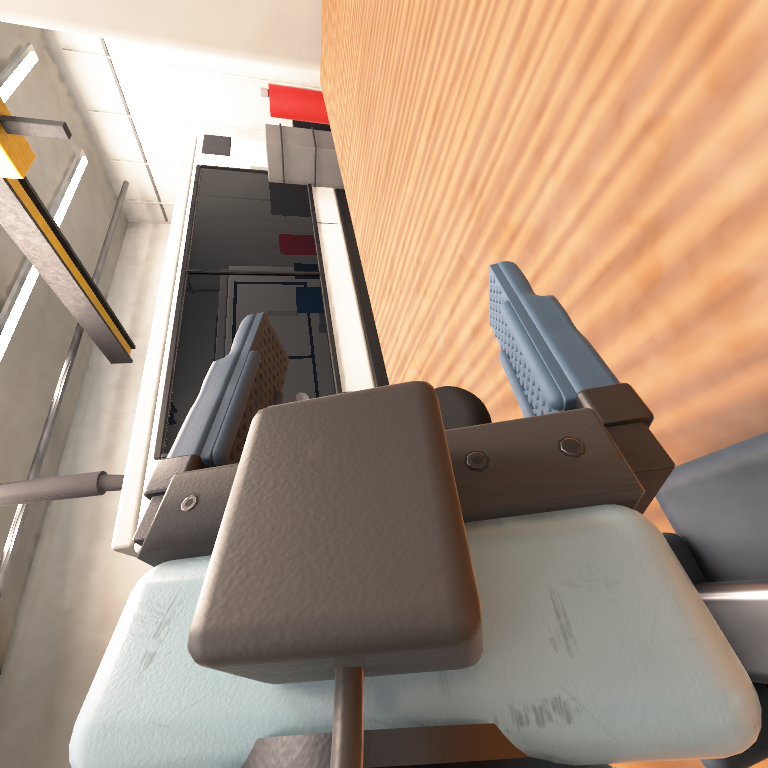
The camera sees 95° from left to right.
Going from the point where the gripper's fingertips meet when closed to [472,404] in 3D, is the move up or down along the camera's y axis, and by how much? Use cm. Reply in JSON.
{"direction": "down", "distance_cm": 3.5}

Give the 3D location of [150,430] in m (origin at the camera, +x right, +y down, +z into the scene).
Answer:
(-2.202, 0.439, 3.315)

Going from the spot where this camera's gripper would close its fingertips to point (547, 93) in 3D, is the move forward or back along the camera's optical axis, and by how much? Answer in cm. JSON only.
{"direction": "forward", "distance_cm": 9.7}

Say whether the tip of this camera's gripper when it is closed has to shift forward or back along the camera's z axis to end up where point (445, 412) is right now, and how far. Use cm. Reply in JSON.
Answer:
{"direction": "back", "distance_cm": 6.3}

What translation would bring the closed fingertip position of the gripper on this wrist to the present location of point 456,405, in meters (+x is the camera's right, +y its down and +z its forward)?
(0.021, 0.035, -0.064)

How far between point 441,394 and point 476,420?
13 millimetres

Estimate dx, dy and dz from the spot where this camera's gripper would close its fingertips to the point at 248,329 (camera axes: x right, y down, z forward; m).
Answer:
(-0.053, 0.008, -0.014)

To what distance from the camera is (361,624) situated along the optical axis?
0.034 m

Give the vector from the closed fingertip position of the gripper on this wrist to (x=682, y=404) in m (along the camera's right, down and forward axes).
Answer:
(0.153, 0.040, 0.023)

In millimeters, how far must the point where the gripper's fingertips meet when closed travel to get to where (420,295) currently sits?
375

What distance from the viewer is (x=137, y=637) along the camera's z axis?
0.058 metres

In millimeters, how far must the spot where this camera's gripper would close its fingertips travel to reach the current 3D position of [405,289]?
439

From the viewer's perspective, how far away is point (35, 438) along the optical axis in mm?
5126

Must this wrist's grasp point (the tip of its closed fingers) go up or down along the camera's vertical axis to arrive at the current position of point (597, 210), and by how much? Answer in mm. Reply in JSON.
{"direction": "up", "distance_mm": 78}

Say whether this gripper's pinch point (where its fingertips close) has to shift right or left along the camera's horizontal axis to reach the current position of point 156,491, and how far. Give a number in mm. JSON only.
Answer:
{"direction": "left", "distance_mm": 57}

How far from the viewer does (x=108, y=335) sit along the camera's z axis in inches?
216.40

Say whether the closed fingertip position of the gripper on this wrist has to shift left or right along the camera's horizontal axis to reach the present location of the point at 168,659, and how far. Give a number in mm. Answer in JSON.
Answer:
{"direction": "left", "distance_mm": 31}

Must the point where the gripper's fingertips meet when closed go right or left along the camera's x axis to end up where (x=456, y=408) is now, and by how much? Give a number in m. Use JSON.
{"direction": "right", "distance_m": 0.021}
